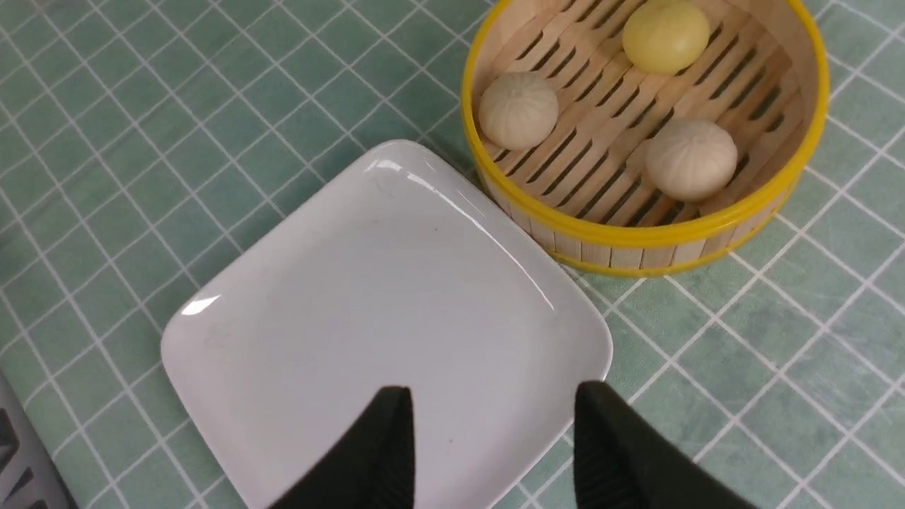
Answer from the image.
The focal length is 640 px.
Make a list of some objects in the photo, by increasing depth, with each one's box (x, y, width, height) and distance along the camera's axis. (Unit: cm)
yellow bun: [622, 0, 89, 74], 41.5 cm
yellow bamboo steamer basket: [461, 0, 368, 276], 42.3 cm
gray plastic object: [0, 374, 76, 135], 44.6 cm
white square plate: [162, 141, 450, 368], 45.3 cm

